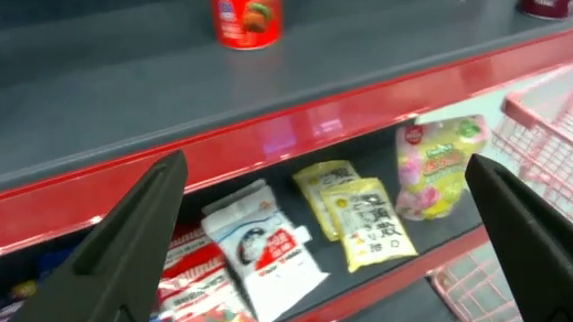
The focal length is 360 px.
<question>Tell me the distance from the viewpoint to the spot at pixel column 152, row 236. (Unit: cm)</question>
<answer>10.0 centimetres.</answer>
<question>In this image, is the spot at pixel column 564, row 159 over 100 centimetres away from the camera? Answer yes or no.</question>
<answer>No.</answer>
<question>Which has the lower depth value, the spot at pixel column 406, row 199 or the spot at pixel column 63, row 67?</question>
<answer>The spot at pixel column 63, row 67.</answer>
